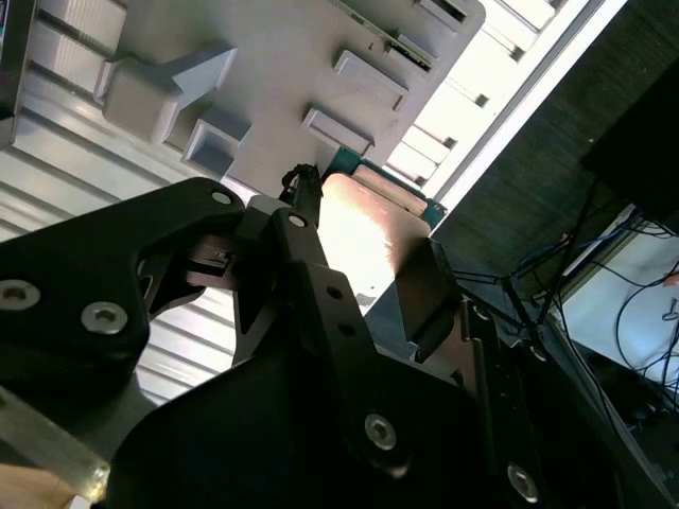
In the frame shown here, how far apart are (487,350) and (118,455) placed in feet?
0.261

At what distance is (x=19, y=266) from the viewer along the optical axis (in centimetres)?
6.6

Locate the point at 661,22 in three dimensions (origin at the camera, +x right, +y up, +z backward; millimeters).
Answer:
(789, 558, -1016)

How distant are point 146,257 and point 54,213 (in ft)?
1.242

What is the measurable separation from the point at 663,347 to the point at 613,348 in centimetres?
17.3

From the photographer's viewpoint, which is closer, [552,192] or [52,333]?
[52,333]

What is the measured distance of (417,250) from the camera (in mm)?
156

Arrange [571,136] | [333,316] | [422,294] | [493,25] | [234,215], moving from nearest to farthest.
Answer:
1. [333,316]
2. [234,215]
3. [422,294]
4. [493,25]
5. [571,136]

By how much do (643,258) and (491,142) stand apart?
3.853 feet

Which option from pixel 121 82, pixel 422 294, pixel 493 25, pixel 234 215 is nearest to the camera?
pixel 234 215

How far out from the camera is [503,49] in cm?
30.7

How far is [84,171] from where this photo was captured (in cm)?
36.4

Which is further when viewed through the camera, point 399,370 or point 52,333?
point 399,370

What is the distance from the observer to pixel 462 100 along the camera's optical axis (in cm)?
32.7

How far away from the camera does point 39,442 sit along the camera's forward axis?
0.061m

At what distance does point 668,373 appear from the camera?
1497 millimetres

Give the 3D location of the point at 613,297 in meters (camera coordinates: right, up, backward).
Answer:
(0.864, -0.145, -1.304)

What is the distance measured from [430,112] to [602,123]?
1.082 metres

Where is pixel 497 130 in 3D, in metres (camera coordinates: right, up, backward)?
(0.128, 0.097, -0.338)

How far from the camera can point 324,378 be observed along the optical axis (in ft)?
0.235

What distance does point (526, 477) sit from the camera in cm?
7.0

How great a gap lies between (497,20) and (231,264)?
28.9cm

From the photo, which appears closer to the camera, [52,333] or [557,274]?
[52,333]
